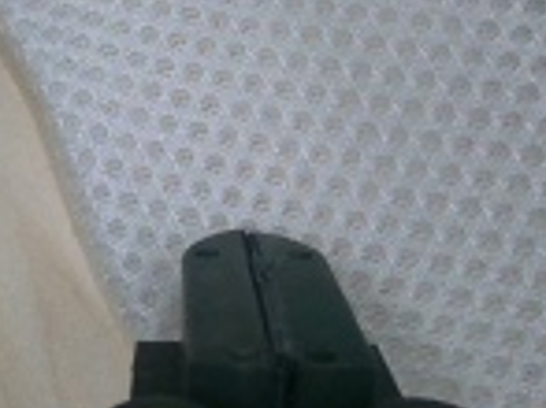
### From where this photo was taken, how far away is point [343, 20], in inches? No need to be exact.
5

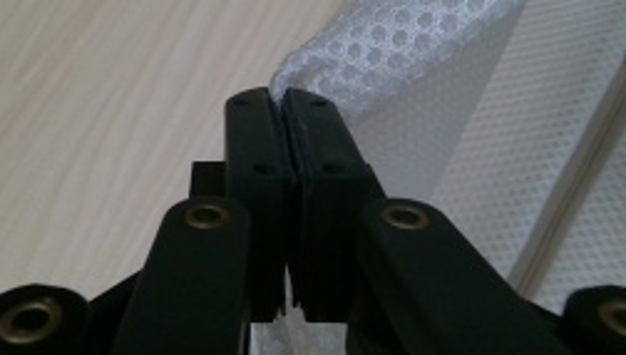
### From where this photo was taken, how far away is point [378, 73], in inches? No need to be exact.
4

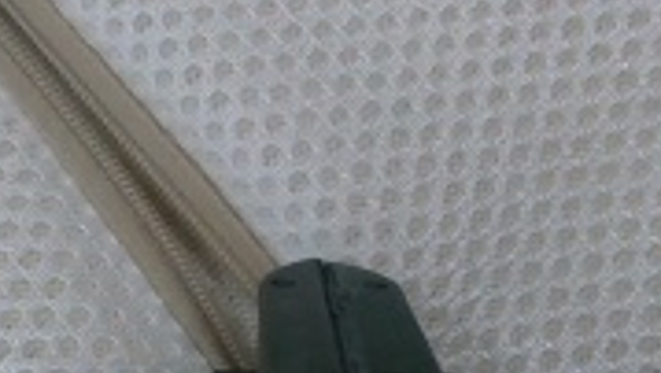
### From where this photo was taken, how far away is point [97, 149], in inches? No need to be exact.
5

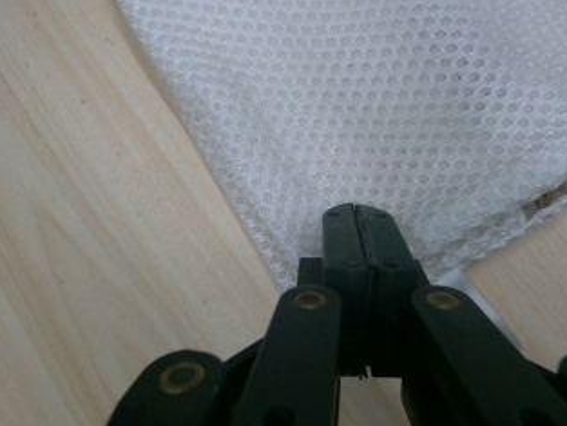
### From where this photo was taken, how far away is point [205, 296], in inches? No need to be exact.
5

